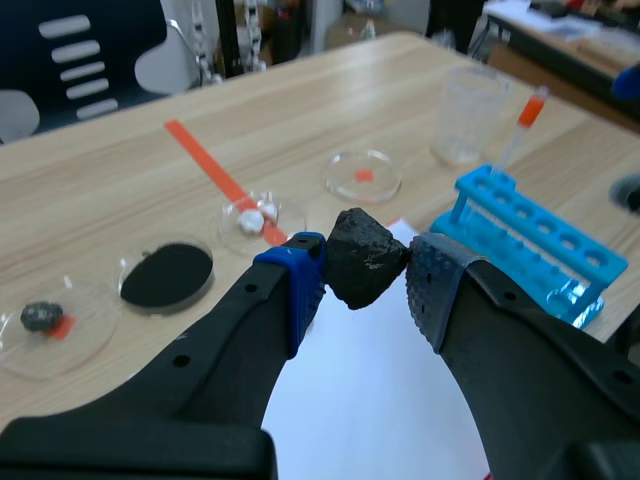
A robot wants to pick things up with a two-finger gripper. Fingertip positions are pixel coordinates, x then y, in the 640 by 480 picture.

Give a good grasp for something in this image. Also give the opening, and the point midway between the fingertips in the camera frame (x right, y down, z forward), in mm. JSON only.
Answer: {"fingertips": [[238, 209], [274, 239]], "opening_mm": 60, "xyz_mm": [-70, -25, 412]}

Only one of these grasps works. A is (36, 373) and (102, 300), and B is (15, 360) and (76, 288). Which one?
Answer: B

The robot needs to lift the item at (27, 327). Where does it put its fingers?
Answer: [[11, 321], [82, 323]]

